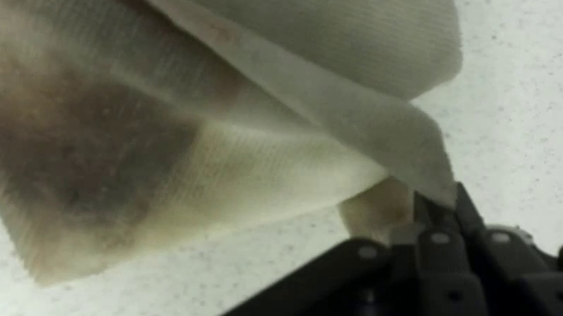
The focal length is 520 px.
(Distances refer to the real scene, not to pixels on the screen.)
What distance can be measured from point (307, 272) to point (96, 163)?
3.61 inches

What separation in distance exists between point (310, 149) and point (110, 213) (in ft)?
0.226

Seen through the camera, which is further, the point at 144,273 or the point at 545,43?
the point at 545,43

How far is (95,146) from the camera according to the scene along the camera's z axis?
0.174m

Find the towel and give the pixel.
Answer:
(226,70)

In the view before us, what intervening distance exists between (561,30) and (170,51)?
0.644 ft

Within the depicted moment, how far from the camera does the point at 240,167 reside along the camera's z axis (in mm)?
183

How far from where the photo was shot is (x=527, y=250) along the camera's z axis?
0.118 metres

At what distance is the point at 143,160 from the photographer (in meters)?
0.178

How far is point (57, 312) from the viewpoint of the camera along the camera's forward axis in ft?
0.626

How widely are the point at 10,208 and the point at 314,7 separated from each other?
0.382ft

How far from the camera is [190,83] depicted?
0.170 meters

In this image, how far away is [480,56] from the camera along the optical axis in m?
0.235

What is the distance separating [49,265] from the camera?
6.95 inches

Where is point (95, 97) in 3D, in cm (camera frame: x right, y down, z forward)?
(-5.8, -1.9, 17.1)

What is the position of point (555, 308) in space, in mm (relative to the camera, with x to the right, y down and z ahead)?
(49, 27, 89)

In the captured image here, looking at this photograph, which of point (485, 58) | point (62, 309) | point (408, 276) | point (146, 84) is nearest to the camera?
point (408, 276)

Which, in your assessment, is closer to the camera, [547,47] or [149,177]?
[149,177]
